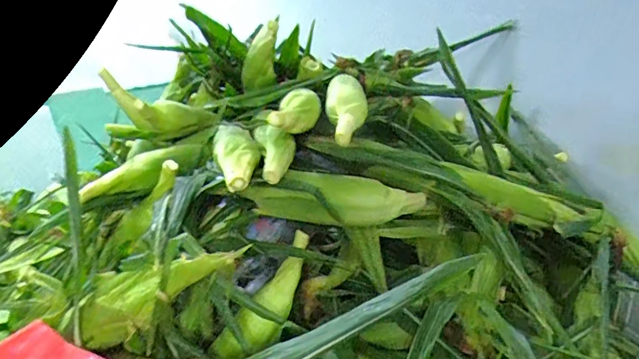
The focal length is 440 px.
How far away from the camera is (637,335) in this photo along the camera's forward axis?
2.012ft

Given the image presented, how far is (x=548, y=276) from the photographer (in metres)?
0.669

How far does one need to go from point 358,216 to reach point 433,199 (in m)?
0.107

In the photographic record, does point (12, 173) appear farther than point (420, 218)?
Yes

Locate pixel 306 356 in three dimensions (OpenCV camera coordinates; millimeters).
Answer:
(-11, 157, 393)

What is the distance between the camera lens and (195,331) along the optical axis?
0.542 metres

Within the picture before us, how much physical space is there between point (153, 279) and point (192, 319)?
4.11 inches

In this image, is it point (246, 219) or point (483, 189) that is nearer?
point (246, 219)

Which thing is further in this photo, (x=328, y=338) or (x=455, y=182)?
(x=455, y=182)

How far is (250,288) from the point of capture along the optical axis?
0.575 m

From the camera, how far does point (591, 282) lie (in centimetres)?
56.2

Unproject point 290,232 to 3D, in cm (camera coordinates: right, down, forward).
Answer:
(-3.8, 6.9, 58.5)

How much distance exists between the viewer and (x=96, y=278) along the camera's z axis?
582 mm

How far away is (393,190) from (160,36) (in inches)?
50.31

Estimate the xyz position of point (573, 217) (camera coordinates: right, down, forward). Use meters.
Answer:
(0.332, 0.050, 0.581)

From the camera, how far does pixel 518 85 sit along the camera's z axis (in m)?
1.005

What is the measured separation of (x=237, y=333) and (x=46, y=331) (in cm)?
22.1

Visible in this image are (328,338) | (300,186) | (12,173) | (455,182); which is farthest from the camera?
(12,173)

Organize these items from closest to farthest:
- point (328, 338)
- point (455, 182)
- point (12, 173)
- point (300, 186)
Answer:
point (328, 338) → point (300, 186) → point (455, 182) → point (12, 173)

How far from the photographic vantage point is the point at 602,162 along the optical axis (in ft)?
2.172

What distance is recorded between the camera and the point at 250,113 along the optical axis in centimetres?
75.4

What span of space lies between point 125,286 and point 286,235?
205 mm

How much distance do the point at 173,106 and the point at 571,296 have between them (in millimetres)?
646
